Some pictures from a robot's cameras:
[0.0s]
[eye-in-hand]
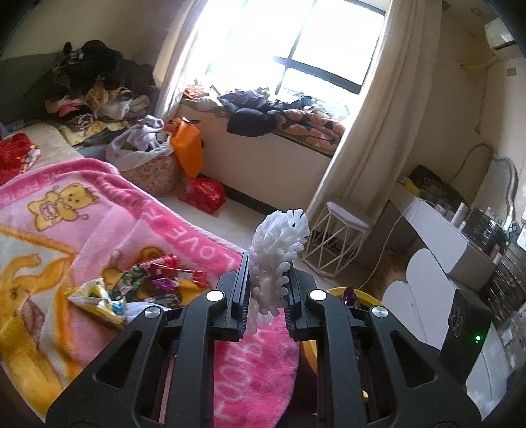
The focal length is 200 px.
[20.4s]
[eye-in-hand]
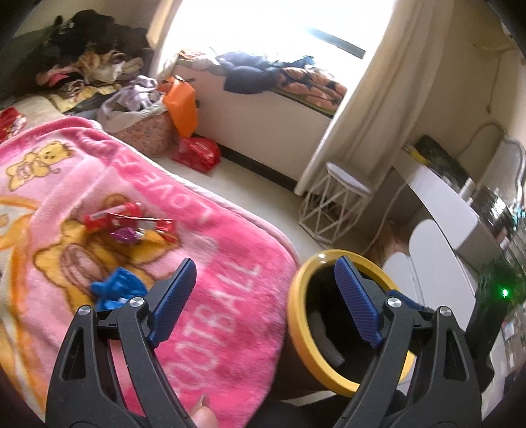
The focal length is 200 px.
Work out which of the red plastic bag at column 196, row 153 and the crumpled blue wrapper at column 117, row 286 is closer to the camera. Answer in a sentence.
Comparing the red plastic bag at column 196, row 153 and the crumpled blue wrapper at column 117, row 286, the smaller distance from the camera belongs to the crumpled blue wrapper.
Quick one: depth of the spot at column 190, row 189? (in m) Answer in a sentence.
The estimated depth of the spot at column 190, row 189 from the camera is 0.4 m.
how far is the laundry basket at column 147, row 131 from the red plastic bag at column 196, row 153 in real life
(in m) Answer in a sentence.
The distance from the red plastic bag at column 196, row 153 to the laundry basket at column 147, row 131 is 0.4 m.
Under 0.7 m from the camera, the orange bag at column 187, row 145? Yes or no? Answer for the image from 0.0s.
no
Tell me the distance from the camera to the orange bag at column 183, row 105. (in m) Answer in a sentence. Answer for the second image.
The depth of the orange bag at column 183, row 105 is 1.2 m.
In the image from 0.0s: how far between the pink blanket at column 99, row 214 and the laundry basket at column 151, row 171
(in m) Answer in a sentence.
The actual distance between the pink blanket at column 99, row 214 and the laundry basket at column 151, row 171 is close to 1.0 m.
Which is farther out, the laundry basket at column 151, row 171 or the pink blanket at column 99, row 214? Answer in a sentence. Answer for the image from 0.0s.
Out of the laundry basket at column 151, row 171 and the pink blanket at column 99, row 214, the one further from the camera is the laundry basket.
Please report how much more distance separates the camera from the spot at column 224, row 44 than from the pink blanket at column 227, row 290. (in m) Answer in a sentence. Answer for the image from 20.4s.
Measured from the camera, the spot at column 224, row 44 sits behind the pink blanket at column 227, row 290 by 1.2 m.
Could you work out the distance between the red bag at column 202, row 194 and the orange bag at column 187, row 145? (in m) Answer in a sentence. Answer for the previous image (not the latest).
A string stretched from the red bag at column 202, row 194 to the orange bag at column 187, row 145 would measure 0.4 m.
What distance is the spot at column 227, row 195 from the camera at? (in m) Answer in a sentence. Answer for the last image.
Seen from the camera, the spot at column 227, row 195 lies at a depth of 1.3 m.
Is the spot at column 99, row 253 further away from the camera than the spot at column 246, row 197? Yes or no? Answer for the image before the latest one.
no
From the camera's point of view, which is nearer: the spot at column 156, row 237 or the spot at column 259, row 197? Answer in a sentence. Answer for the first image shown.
Comparing the spot at column 156, row 237 and the spot at column 259, row 197, the smaller distance from the camera belongs to the spot at column 156, row 237.
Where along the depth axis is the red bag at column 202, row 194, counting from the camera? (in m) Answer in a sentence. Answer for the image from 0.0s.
The distance between the lens and the red bag at column 202, row 194 is 1.5 m.
